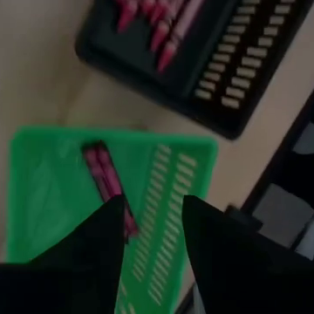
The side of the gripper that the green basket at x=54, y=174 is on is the left.
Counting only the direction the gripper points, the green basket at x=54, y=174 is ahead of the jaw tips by 7.9 cm.
